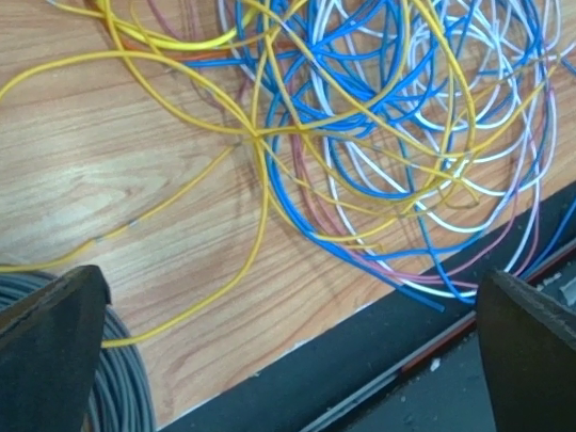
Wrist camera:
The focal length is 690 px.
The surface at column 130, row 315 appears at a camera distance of 238 mm.
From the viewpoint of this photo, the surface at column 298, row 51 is 277 mm away.
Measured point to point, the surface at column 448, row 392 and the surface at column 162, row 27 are 204 mm apart.
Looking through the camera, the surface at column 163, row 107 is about 252 mm away.
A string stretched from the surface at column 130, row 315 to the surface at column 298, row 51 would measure 122 mm.
